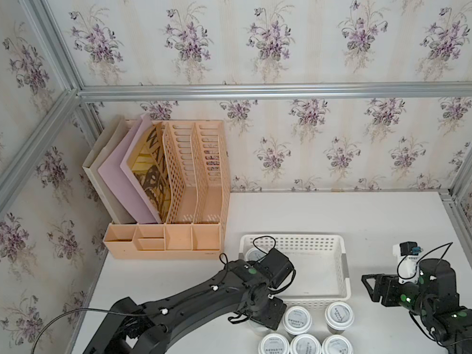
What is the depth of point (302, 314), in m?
0.86
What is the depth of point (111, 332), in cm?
46.1
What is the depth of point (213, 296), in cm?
54.8
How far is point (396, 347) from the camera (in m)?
0.88
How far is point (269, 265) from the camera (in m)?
0.70
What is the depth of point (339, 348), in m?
0.82
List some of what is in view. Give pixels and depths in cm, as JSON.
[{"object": "pink folder", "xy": [128, 191], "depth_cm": 93.5}, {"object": "beige folder", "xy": [115, 207], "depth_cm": 96.3}, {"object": "yellow black patterned book", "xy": [157, 189], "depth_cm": 103.6}]
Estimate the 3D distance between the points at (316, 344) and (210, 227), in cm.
44.4
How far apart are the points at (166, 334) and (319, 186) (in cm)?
90.7
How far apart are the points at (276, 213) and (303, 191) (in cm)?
16.2
